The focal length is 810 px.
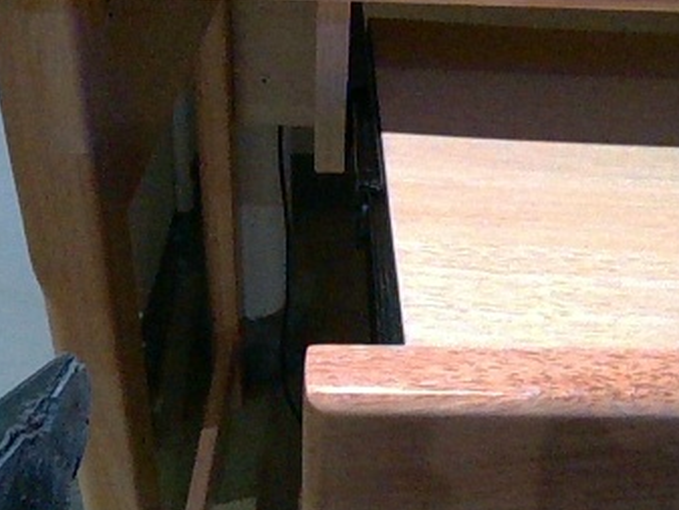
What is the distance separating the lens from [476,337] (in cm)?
22.0

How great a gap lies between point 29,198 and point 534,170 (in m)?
0.217

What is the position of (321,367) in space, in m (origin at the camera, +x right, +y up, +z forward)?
(-0.004, -0.025, 0.184)

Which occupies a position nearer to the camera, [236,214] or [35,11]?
[35,11]

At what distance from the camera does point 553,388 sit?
0.591ft

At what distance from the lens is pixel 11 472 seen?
0.081m

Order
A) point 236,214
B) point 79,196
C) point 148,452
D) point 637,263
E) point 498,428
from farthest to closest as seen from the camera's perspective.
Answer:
point 236,214 > point 148,452 > point 79,196 > point 637,263 > point 498,428

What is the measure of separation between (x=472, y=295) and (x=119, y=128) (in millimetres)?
214

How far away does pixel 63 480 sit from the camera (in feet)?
0.310

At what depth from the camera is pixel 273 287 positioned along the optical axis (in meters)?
1.087

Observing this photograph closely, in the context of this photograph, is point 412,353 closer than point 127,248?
Yes

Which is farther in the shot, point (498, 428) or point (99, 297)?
point (99, 297)

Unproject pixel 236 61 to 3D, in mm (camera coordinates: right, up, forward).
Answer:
(-107, 202, 832)

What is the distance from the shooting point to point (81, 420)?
0.102 meters

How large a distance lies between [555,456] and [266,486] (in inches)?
33.52

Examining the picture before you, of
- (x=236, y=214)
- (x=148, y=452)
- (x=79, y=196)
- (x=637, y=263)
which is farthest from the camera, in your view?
(x=236, y=214)

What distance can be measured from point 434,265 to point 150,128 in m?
0.237

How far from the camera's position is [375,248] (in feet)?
0.871

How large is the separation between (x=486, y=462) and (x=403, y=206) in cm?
11.4

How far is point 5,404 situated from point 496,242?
19.5cm

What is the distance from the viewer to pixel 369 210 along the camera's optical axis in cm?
28.4

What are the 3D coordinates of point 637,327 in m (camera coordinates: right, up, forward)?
(0.084, -0.020, 0.229)

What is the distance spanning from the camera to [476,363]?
0.607 ft
